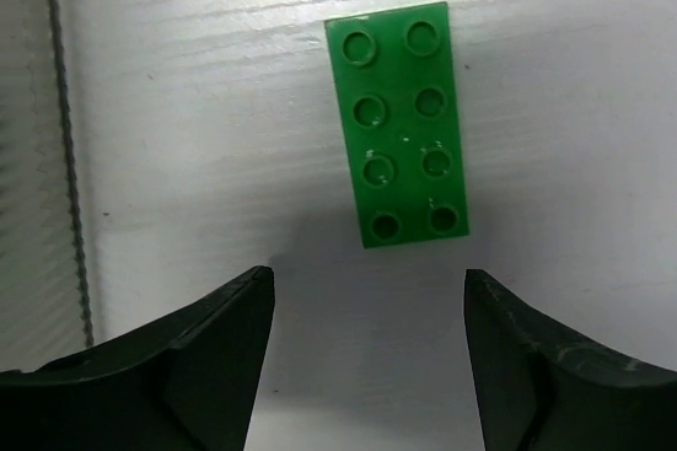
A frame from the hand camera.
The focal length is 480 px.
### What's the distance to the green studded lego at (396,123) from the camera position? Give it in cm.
13.2 cm

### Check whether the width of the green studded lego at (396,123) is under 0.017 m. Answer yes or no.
no

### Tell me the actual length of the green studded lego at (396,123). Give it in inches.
2.5 in

